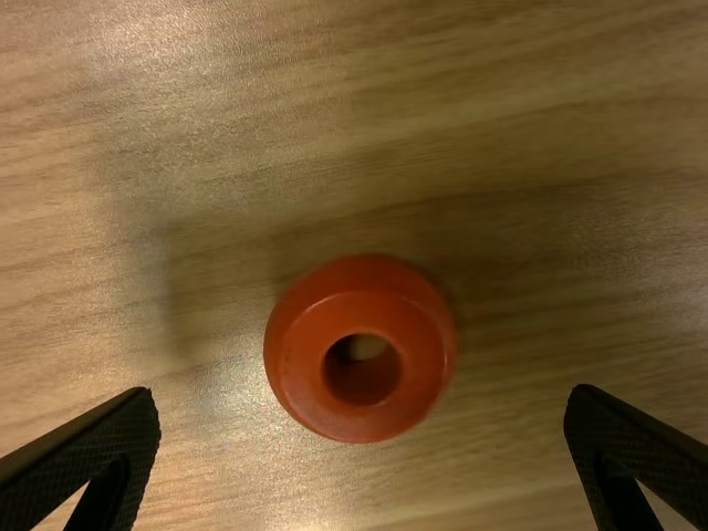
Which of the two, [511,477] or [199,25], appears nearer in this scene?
[199,25]

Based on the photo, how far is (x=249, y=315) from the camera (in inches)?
4.17

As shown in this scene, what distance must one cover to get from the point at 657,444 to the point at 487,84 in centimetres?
7.4

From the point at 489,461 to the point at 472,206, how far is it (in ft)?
0.245

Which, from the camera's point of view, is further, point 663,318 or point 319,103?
point 663,318

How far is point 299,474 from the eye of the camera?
0.396 ft

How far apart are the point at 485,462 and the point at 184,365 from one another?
8.8cm

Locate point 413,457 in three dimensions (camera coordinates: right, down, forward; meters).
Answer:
(0.016, 0.055, 0.121)

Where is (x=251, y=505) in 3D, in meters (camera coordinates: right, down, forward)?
(-0.030, 0.069, 0.123)

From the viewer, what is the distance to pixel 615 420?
6.9 cm

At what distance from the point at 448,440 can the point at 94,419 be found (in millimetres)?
88

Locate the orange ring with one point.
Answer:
(299, 364)

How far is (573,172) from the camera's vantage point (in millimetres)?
101

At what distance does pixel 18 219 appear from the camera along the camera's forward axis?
0.315 feet

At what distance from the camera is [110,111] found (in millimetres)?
91

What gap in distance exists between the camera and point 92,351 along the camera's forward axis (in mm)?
106

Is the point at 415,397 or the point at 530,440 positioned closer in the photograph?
the point at 415,397

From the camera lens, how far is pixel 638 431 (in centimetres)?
6.6
